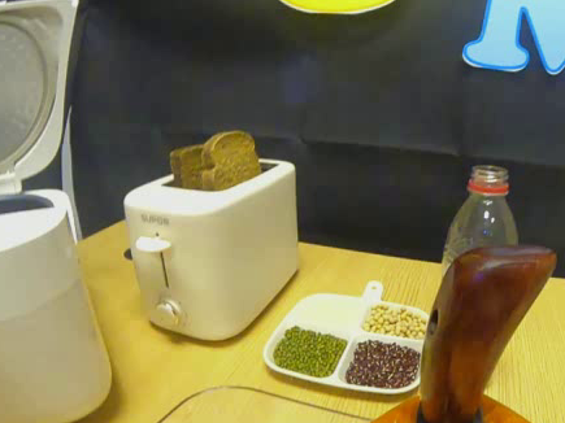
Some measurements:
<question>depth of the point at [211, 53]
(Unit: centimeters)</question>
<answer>79.5 centimeters</answer>
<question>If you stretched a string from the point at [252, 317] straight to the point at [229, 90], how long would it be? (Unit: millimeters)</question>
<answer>529 millimeters</answer>
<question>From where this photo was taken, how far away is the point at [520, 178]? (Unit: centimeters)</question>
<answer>61.1 centimeters</answer>
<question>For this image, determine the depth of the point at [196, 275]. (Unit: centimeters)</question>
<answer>39.2 centimeters</answer>
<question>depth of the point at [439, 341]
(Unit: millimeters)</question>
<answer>95 millimeters</answer>
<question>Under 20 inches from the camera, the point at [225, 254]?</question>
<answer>yes</answer>
